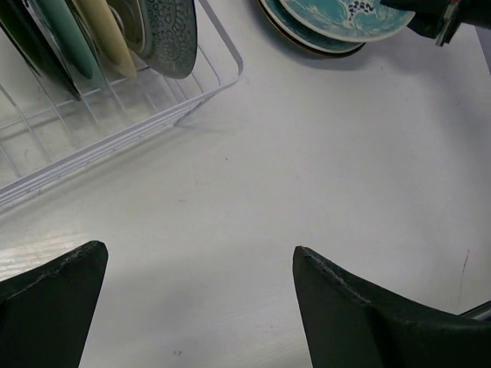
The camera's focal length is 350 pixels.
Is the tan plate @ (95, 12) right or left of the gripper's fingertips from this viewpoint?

left

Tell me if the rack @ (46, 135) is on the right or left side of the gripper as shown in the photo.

left

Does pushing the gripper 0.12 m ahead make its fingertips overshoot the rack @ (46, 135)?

no

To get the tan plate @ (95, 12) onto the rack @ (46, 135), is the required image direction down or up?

down

